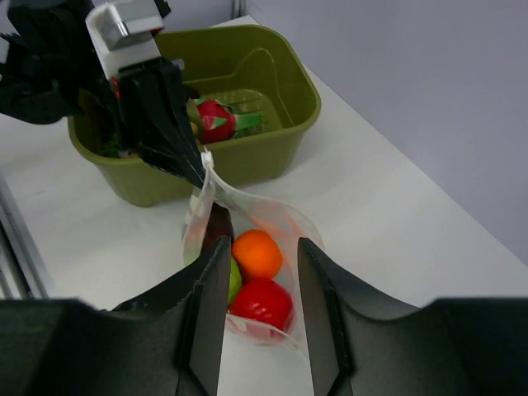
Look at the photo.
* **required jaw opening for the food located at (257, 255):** 5.9 centimeters
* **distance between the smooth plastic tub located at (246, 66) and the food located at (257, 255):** 43.6 centimeters
